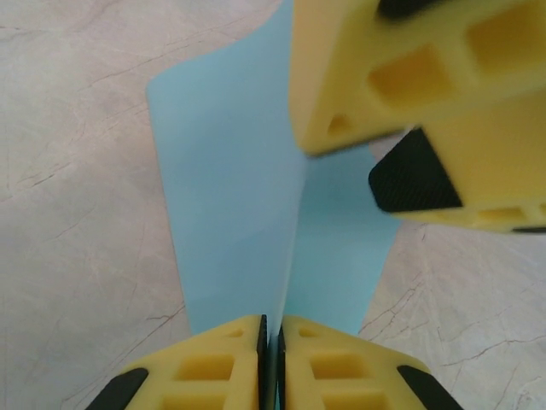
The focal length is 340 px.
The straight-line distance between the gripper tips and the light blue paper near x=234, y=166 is 77 millimeters.
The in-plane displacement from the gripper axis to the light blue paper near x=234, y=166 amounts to 15 millimeters to the left and 23 millimeters up.
